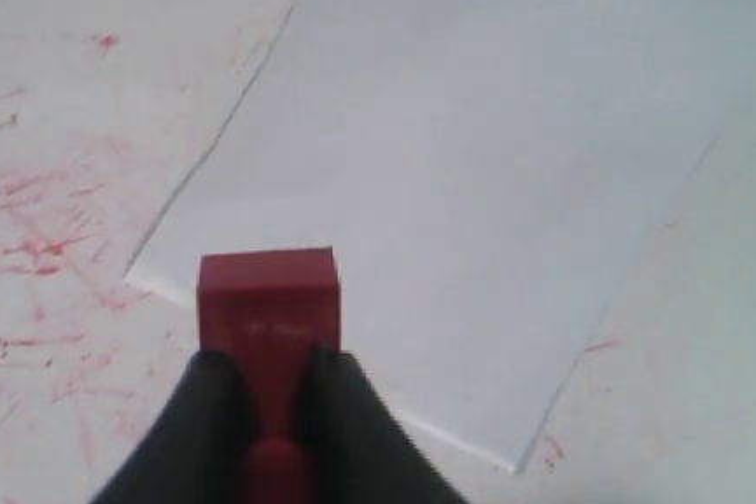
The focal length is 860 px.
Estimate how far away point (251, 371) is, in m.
0.12
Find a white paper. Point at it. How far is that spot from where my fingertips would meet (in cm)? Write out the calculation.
Where the fingertips would meet: at (272, 414), depth ≈ 12.0 cm
White paper: at (536, 14), depth ≈ 20.8 cm
Forward = object depth - fingertip depth = 20.8 - 12.0 = 8.8 cm
Right of the fingertips ≈ 6.5 cm
Down from the fingertips ≈ -7.3 cm
Straight-line distance = √(forward² + right² + down²) = √(8.8² + 6.5² + (-7.3)²) = 13.2 cm
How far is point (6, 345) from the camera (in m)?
0.22
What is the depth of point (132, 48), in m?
0.21
